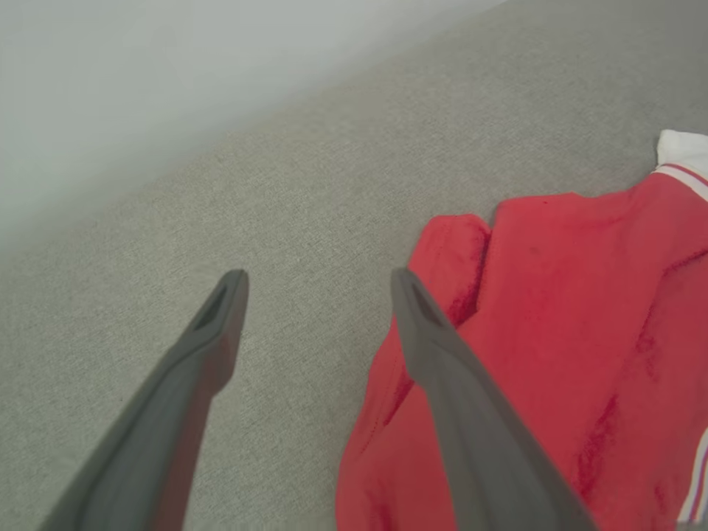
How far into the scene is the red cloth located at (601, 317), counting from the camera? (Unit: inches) 9.4 in.
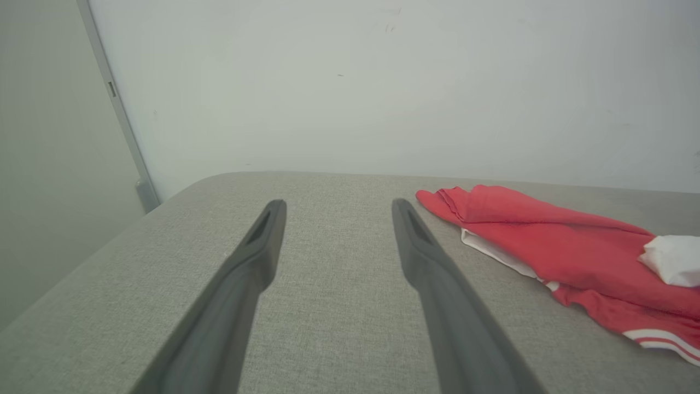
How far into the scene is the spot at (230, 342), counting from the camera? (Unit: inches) 2.4 in.
